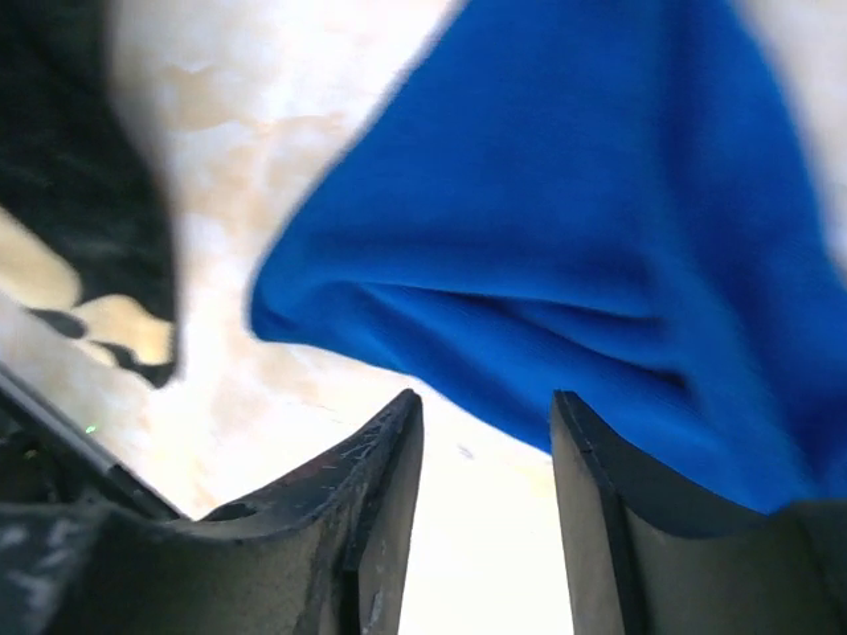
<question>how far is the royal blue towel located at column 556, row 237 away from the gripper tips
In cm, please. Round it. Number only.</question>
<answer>8</answer>
